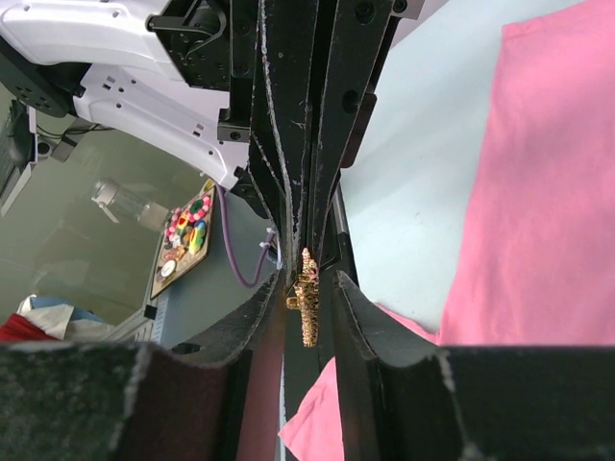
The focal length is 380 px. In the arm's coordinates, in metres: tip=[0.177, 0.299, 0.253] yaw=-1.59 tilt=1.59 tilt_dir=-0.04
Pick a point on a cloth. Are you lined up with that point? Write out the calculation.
Cloth: at (534, 282)
Going straight down, the gripper lands at: (509, 404)
Error right in the picture ≈ 0.051 m
Error up in the picture ≈ 0.086 m
Picture right, in the arm's axes = (cos(yaw), sin(yaw)) = (cos(-1.59), sin(-1.59)) = (-0.019, -1.000)
Picture up, in the arm's axes = (-sin(yaw), cos(yaw)) = (1.000, -0.019)
Move = error right × picture right + error up × picture up = 0.051 × (-0.019, -1.000) + 0.086 × (1.000, -0.019) = (0.085, -0.053) m
Goal = tip + move = (0.177, 0.299) + (0.085, -0.053) = (0.262, 0.246) m
Distance to move = √(0.085² + (-0.053)²) = 0.100 m
Lined up (within 0.02 m)? 0.100 ≥ 0.02, so no
